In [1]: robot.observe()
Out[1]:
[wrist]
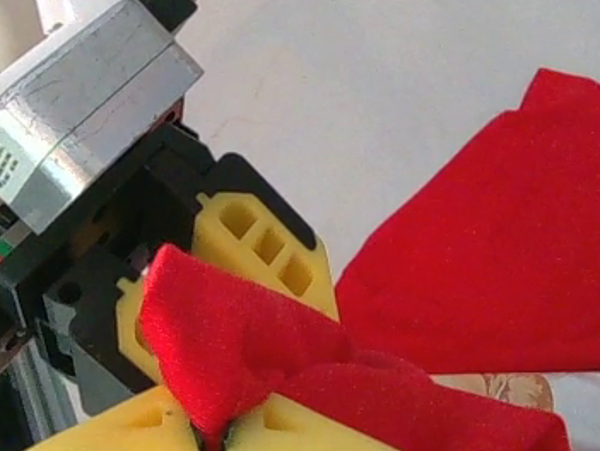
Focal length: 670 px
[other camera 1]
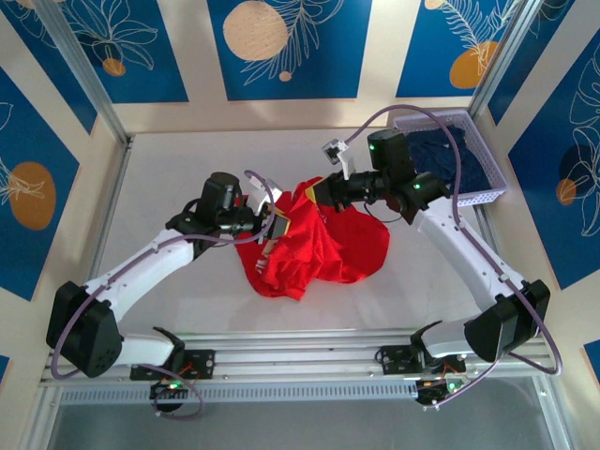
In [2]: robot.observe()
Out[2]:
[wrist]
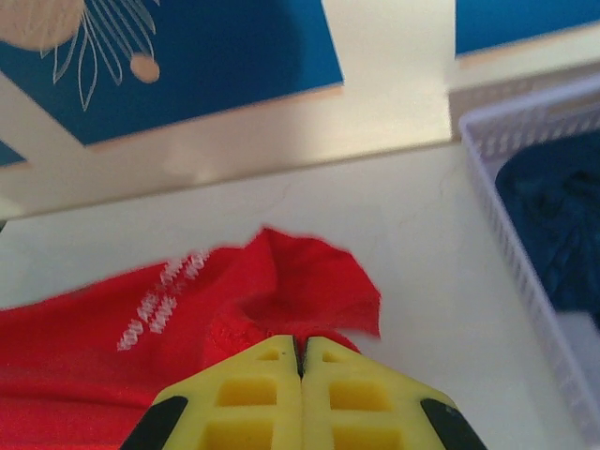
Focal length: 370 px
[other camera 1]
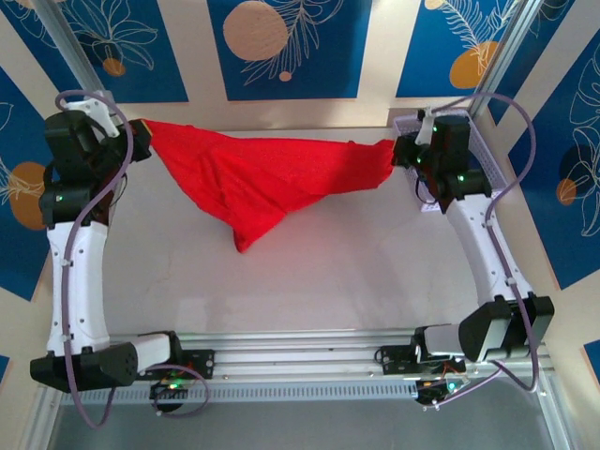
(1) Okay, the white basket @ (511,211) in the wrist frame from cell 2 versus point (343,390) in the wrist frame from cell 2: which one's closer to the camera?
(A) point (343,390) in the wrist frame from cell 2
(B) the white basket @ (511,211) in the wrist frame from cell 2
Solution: (A) point (343,390) in the wrist frame from cell 2
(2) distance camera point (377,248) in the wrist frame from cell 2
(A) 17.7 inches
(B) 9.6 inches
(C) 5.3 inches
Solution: (A) 17.7 inches
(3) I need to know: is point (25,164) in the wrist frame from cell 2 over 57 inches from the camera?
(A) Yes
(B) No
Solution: (B) No
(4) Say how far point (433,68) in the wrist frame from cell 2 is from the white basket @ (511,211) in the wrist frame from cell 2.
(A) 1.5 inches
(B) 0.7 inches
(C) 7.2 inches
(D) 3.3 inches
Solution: (C) 7.2 inches
